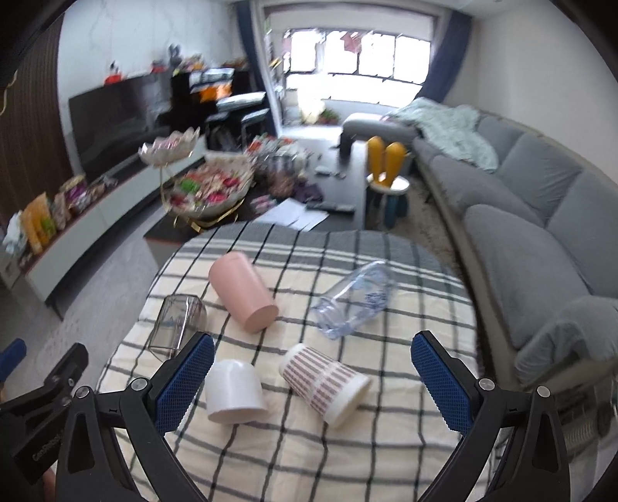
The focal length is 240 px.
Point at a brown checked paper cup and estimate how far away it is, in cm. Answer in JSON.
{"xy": [331, 387], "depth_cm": 21.1}
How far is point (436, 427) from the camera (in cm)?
21.5
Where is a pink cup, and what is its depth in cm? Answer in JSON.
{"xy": [241, 290], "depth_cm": 30.6}
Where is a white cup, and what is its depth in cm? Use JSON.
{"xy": [235, 398], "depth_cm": 19.7}
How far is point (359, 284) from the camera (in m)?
0.304
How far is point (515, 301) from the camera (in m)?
0.503
